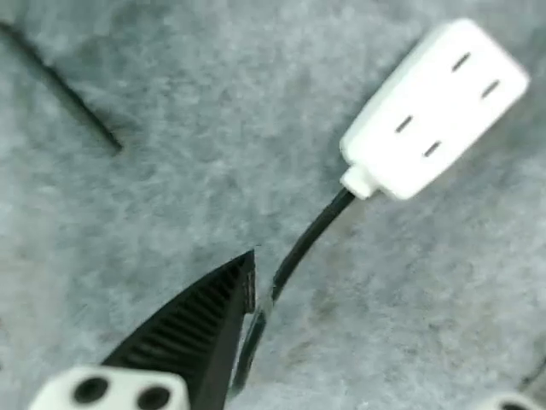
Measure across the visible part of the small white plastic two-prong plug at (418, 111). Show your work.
Physical span: about 3.2 cm
Edges: (387, 80), (461, 154)
Span in the image = sqrt((461 - 387)^2 + (154 - 80)^2) = 105 px
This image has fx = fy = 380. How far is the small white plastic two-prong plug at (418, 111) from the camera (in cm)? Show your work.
Depth = focal length * physical span / span in the image = 380 * 3.2 / 105 = 11.6 cm
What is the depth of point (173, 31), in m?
0.125
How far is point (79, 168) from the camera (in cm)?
14.5
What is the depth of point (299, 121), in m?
0.134
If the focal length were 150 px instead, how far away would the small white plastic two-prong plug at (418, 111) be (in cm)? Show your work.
Depth = focal length * physical span / span in the image = 150 * 3.2 / 105 = 4.6 cm
